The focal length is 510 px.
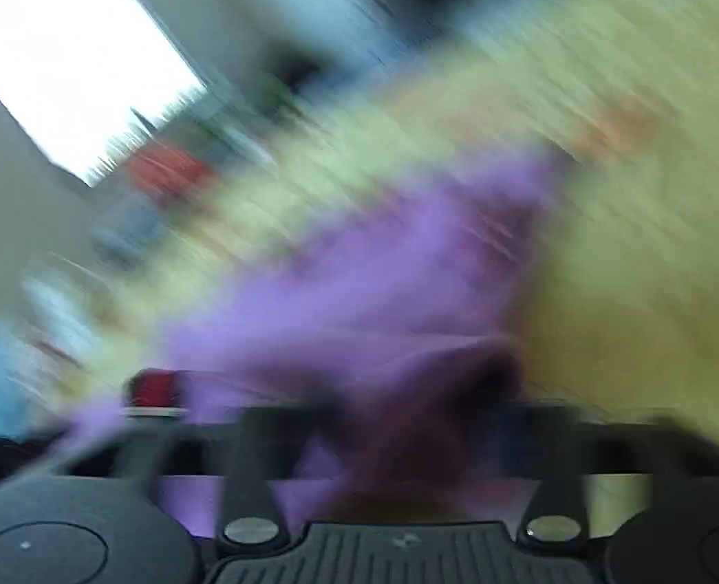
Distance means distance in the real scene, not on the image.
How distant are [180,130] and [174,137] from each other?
62mm

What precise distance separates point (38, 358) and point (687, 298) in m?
1.267

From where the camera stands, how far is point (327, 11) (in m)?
2.802

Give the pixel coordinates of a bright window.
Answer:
(60, 46)

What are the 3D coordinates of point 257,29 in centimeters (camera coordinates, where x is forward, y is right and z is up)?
(311.0, -72.3, 175.9)

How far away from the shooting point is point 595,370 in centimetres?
19.3

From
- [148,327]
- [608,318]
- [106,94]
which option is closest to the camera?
[608,318]

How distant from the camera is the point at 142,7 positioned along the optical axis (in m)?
2.606

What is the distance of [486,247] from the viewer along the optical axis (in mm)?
272

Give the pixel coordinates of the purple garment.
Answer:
(384, 280)

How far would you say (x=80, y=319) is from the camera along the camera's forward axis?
39.53 inches

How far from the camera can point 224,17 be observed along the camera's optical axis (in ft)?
9.748

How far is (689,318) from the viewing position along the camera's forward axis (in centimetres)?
17.3

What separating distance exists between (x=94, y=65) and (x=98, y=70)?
39 mm

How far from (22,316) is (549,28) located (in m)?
2.438

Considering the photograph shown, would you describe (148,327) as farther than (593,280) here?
Yes

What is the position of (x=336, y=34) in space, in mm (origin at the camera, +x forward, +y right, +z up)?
(2892, -165, 1585)

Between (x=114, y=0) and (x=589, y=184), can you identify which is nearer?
(x=589, y=184)

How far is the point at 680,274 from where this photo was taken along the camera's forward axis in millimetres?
190
